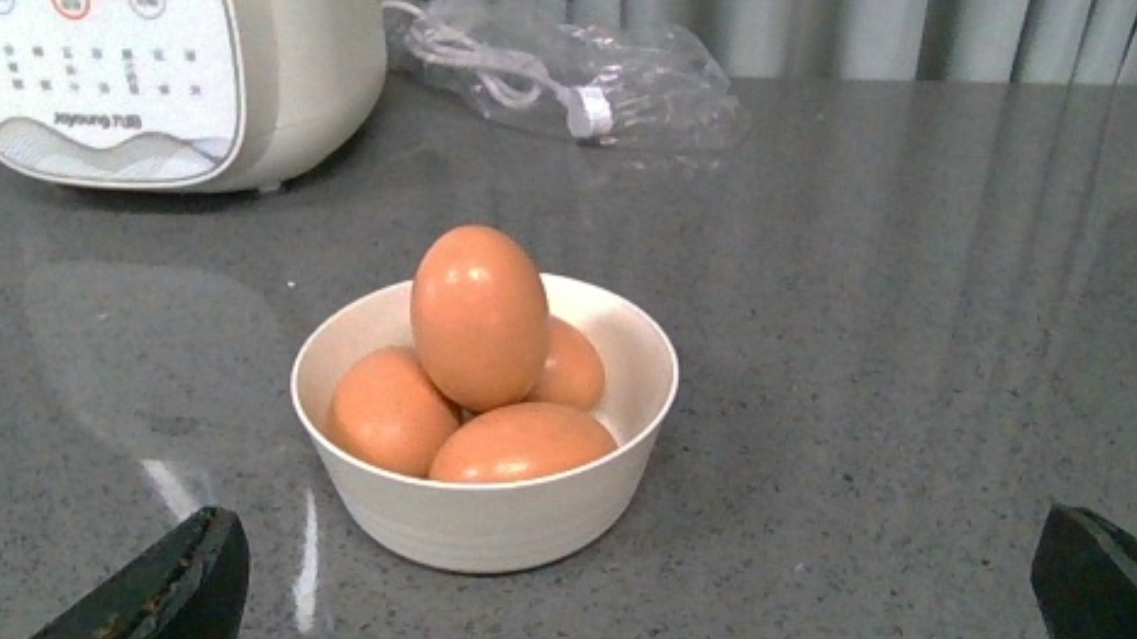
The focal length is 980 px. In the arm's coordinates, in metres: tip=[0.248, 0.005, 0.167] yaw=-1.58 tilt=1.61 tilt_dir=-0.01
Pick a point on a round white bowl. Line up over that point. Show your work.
Round white bowl: pixel (496, 510)
Going straight down, the gripper lands: below the picture
Gap right in the picture: about -0.023 m
Gap up in the picture: about 0.129 m
Picture right, in the arm's axes = (cos(yaw), sin(yaw)) = (cos(-1.58), sin(-1.58)) = (-0.009, -1.000)
Picture up, in the arm's axes = (-sin(yaw), cos(yaw)) = (1.000, -0.009)
Move = gap right * picture right + gap up * picture up = -0.023 * (-0.009, -1.000) + 0.129 * (1.000, -0.009) = (0.129, 0.022) m
Goal = tip + move = (0.248, 0.005) + (0.129, 0.022) = (0.377, 0.027) m
Length of the move = sqrt(0.129^2 + 0.022^2) = 0.131 m
Lined up before the move (within 0.02 m)? 0.131 >= 0.02, so no
